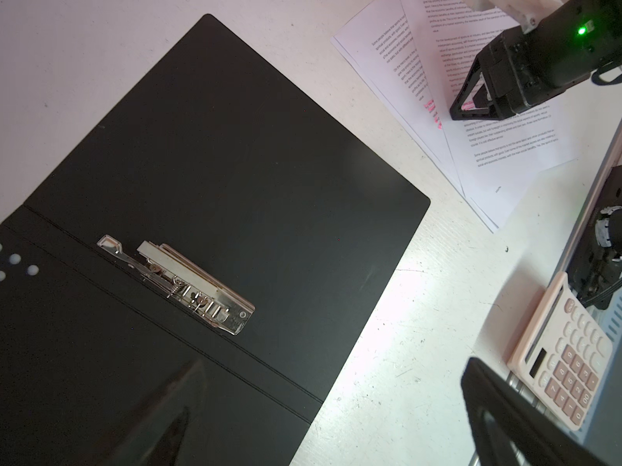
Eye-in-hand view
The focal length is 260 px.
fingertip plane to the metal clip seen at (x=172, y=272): 5.2 inches
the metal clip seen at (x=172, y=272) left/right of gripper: left
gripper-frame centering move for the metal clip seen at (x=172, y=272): left by 5.4 inches, then down by 1.9 inches
